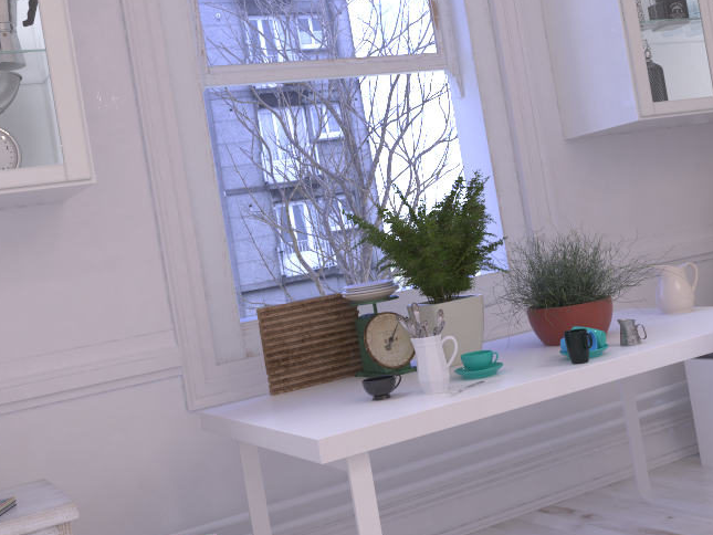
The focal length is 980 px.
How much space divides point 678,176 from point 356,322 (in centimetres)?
174

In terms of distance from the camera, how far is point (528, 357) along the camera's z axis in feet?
8.38

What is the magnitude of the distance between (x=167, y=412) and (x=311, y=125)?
13.8 ft

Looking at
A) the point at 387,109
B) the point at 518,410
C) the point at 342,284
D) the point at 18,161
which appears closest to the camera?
the point at 18,161

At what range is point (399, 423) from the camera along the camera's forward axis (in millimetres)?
2030

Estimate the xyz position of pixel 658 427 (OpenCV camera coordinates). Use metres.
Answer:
(1.13, 0.60, 3.68)

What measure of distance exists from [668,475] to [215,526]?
1.62m

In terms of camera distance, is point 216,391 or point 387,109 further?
point 387,109

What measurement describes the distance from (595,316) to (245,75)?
1354mm

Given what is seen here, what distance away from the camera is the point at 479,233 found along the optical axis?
2626 millimetres

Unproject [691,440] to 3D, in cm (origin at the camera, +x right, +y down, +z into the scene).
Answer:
(127, 66, 372)

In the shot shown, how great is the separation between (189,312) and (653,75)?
1.72m

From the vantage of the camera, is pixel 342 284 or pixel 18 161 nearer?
pixel 18 161

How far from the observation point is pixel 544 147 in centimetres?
350

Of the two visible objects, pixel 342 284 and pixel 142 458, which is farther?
pixel 342 284

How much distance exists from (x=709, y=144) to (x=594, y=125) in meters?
0.77

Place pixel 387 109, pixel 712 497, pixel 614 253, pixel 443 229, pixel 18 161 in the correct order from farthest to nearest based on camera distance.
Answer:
pixel 387 109 > pixel 614 253 > pixel 712 497 > pixel 443 229 > pixel 18 161

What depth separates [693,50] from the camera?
11.0 feet

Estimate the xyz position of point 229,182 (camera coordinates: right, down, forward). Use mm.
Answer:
(-842, -562, 6508)

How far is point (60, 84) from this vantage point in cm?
236

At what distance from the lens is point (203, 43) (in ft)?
10.2

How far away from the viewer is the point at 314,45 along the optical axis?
3284 mm

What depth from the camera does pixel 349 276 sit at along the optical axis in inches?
204
